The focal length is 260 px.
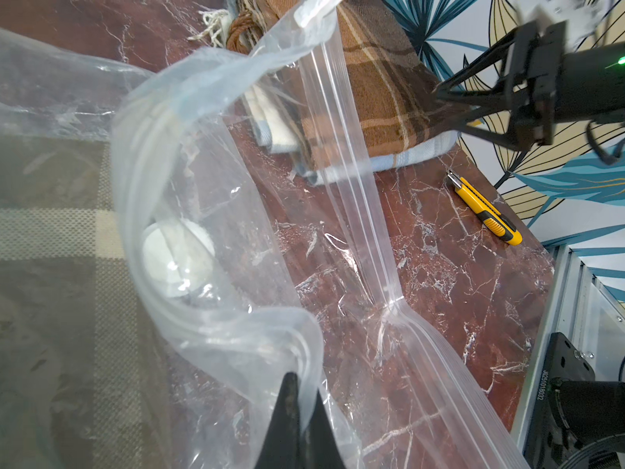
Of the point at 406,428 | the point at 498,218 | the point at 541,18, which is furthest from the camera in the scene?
the point at 498,218

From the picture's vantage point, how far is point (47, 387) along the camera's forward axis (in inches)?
5.18

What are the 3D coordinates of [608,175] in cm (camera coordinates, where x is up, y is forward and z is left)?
(9.1, 45.8, -48.4)

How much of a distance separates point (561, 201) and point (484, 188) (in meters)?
0.155

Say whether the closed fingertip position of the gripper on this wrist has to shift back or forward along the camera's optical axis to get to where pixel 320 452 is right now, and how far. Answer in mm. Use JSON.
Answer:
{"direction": "back", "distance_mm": 33}

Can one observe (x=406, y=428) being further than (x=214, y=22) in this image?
No

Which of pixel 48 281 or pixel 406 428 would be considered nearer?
pixel 48 281

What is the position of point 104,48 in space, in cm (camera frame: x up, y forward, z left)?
(18.3, 26.2, 21.9)

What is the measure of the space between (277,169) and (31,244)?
0.700 feet

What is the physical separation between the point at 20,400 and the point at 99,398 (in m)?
0.034

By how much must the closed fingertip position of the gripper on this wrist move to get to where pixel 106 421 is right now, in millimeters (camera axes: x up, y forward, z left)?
(-46, 42, 107)

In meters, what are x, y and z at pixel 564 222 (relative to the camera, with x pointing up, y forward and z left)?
(0.022, 0.529, -0.479)

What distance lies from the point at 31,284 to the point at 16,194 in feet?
0.186

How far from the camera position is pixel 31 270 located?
0.144 m

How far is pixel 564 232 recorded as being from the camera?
536mm

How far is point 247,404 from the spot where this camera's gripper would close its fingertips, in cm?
13.4

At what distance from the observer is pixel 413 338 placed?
0.960 ft

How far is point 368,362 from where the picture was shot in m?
0.259

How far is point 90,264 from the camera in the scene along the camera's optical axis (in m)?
0.157

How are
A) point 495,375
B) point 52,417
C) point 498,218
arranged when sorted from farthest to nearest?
point 498,218 > point 495,375 > point 52,417

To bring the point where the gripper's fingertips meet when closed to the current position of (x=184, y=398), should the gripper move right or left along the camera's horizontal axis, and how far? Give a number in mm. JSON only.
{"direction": "left", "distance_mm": 86}

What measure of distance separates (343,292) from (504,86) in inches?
9.32

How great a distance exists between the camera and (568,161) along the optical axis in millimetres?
482

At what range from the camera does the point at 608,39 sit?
392 mm

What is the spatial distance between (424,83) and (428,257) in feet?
0.809

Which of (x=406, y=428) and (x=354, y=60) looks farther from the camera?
(x=354, y=60)

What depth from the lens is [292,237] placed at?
27.6cm
